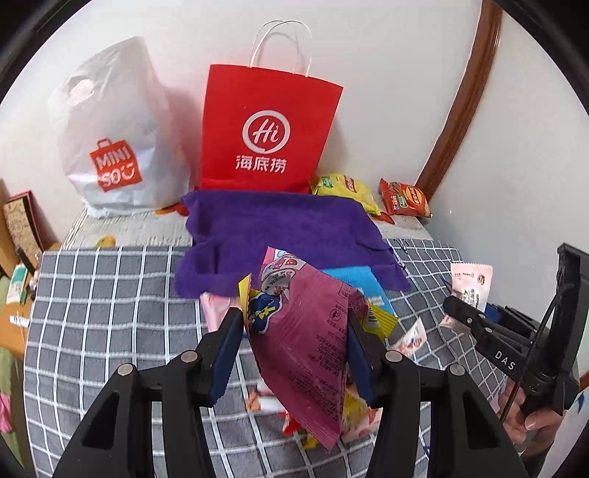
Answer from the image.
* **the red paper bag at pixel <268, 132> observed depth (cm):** 35.8
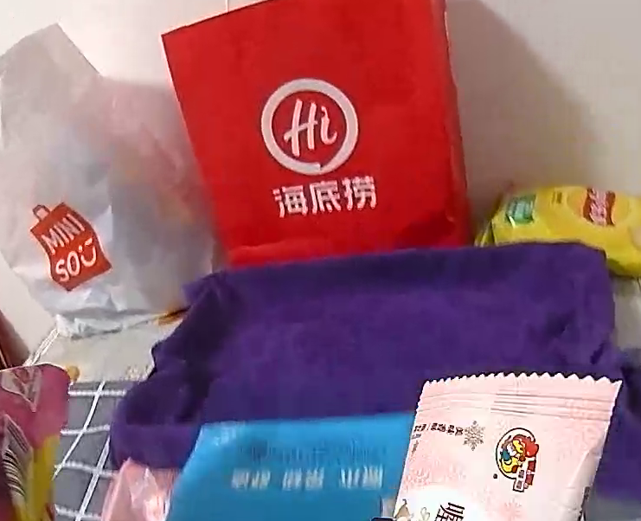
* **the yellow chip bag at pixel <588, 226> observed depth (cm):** 42.4
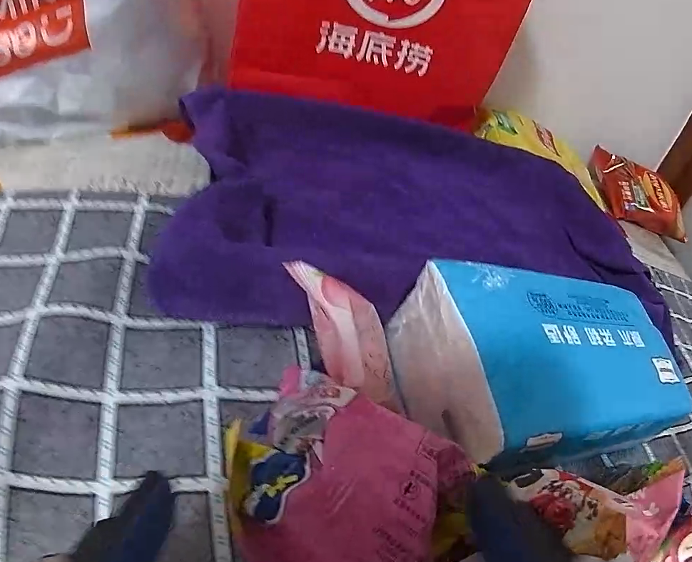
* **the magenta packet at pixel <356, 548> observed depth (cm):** 8.7
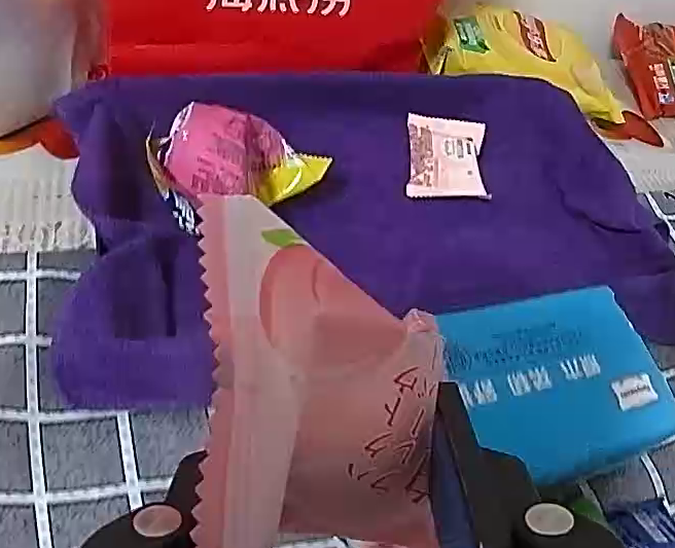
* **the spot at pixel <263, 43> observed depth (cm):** 40.3
